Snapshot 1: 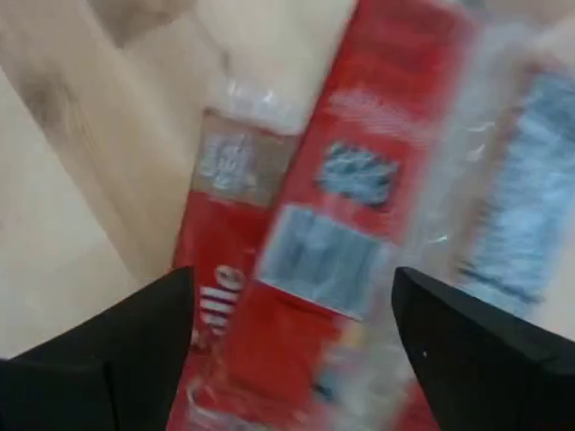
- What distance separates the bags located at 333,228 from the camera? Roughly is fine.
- Roughly 12 cm
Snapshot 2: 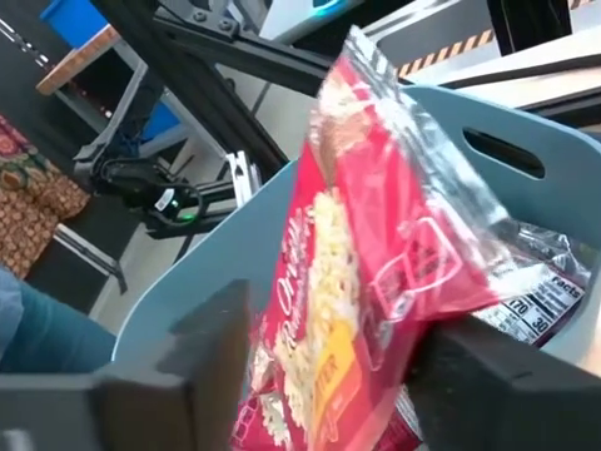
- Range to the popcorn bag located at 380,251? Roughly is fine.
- Roughly 9 cm
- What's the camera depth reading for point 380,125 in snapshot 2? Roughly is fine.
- Roughly 10 cm
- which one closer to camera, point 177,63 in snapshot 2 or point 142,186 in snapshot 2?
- Point 177,63 in snapshot 2
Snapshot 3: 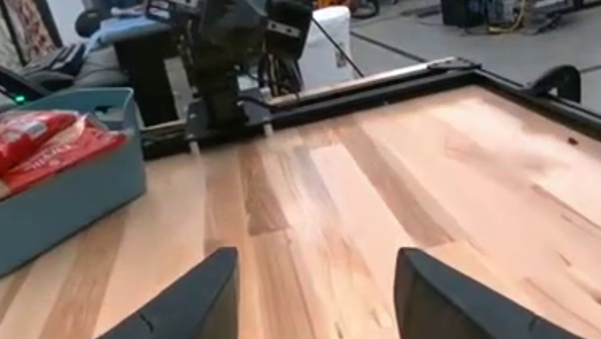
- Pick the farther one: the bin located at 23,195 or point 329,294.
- The bin located at 23,195
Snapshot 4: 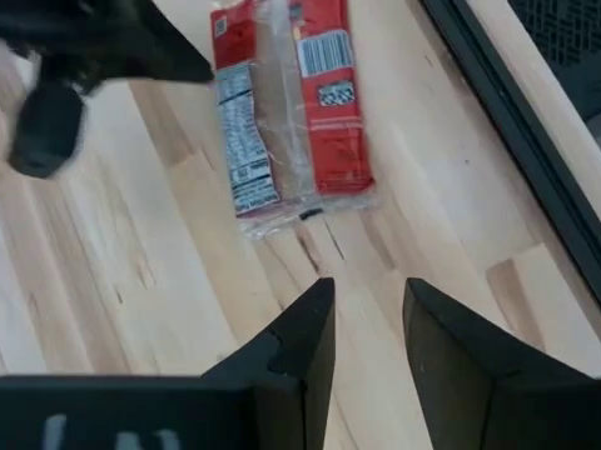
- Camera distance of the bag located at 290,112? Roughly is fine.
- Roughly 28 cm
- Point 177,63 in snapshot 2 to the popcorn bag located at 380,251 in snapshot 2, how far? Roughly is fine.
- Roughly 27 cm
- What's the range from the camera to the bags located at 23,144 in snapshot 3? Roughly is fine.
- Roughly 53 cm
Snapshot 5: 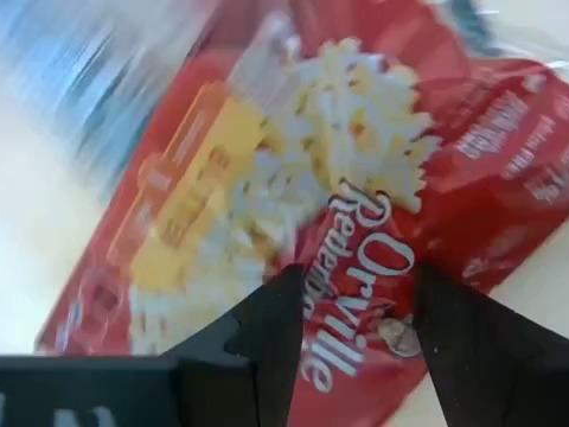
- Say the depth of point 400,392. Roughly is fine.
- Roughly 9 cm
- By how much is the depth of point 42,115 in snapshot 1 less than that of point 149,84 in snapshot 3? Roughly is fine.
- 108 cm
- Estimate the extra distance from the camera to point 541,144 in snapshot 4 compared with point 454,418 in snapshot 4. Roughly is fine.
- Roughly 16 cm
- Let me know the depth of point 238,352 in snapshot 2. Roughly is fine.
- Roughly 9 cm
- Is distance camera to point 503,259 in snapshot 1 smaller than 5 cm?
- No
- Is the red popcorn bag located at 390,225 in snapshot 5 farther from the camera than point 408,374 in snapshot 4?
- No
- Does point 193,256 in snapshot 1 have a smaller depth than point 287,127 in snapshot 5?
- No
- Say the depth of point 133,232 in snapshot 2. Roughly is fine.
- Roughly 230 cm
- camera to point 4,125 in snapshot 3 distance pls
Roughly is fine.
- Roughly 57 cm
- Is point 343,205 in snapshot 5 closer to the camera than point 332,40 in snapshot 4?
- Yes
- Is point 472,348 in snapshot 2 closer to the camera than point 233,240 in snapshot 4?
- Yes
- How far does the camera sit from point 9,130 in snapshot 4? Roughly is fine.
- Roughly 39 cm
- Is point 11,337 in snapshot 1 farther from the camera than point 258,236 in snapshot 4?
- No
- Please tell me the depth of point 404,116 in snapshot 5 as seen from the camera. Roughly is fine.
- Roughly 9 cm
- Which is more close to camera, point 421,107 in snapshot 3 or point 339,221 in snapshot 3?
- Point 339,221 in snapshot 3
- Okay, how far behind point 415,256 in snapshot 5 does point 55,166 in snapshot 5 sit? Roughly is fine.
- Roughly 4 cm
